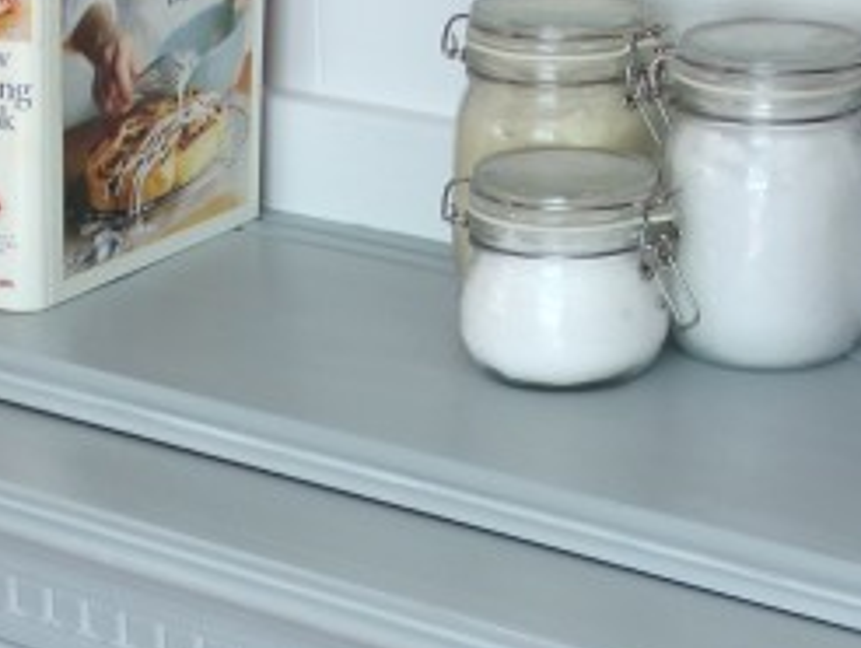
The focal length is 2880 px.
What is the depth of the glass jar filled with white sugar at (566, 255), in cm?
163.1
